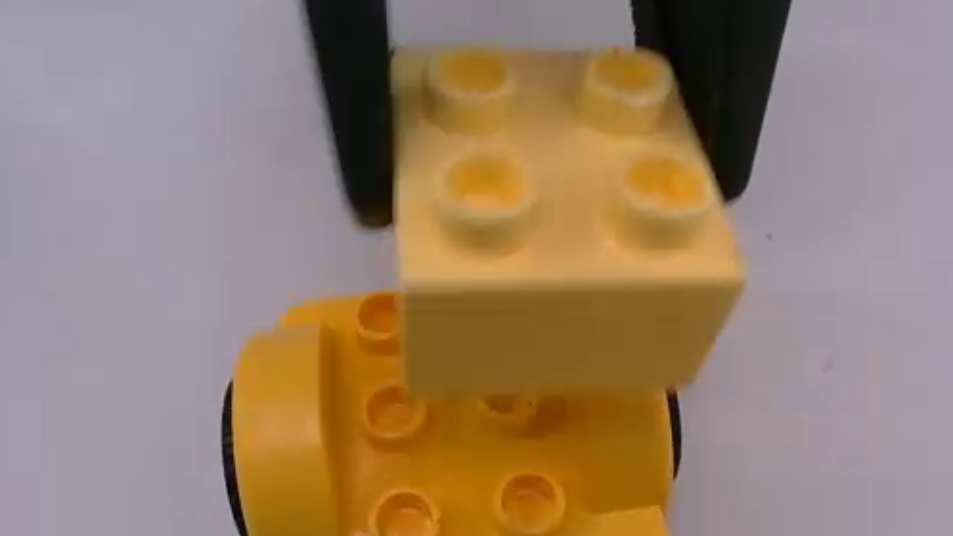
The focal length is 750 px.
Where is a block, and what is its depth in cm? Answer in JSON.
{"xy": [571, 261], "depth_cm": 6.6}
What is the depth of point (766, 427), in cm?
12.7
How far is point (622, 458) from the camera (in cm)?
9.8
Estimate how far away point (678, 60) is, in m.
0.079
